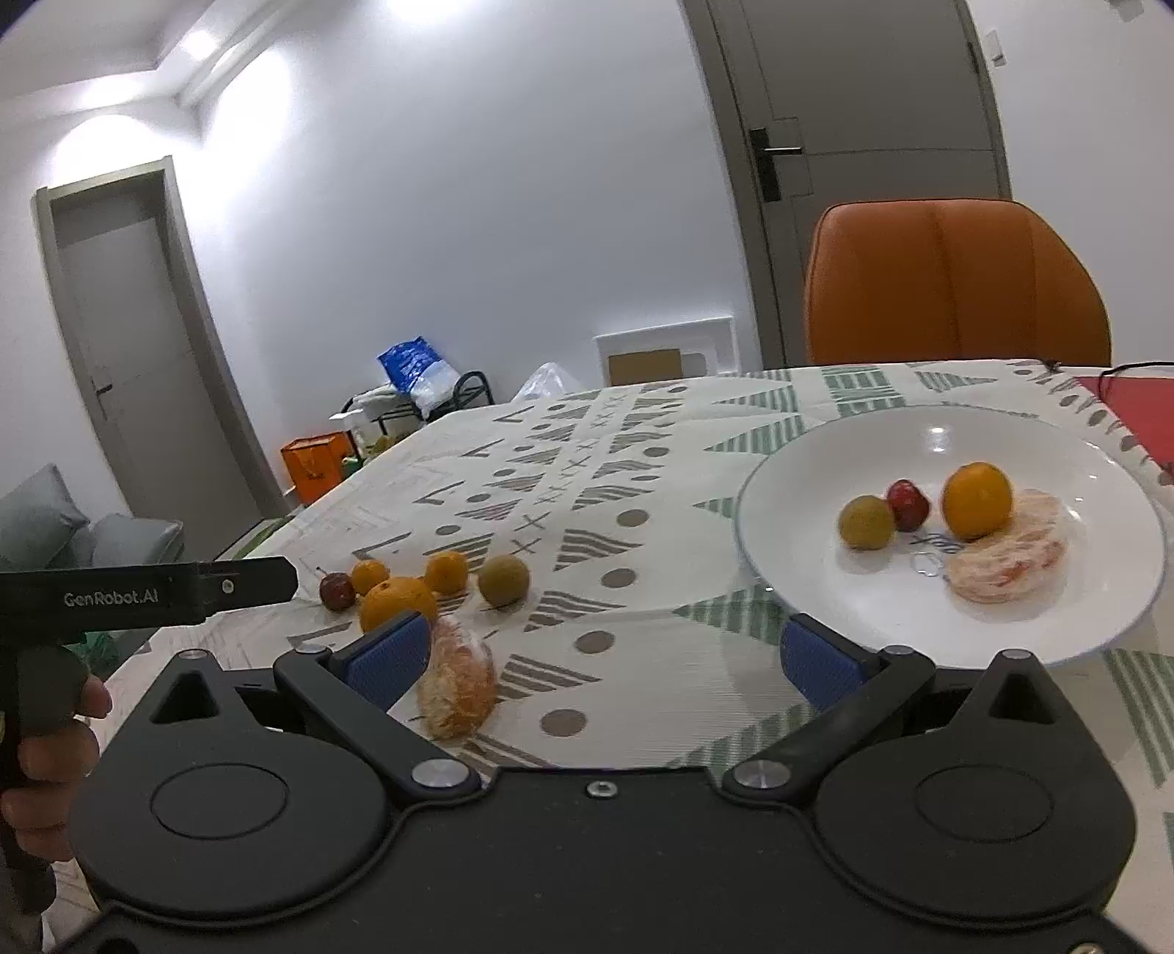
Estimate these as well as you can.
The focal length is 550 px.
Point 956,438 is 2.4 centimetres above the table.
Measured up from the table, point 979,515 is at 2.2 centimetres.
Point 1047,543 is 2.4 centimetres above the table.
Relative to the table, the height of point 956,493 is 3.0 centimetres.
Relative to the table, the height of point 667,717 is 0.0 centimetres.
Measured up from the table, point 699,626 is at 0.0 centimetres.
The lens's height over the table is 16.7 centimetres.
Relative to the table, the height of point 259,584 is 8.3 centimetres.
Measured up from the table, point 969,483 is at 3.4 centimetres.
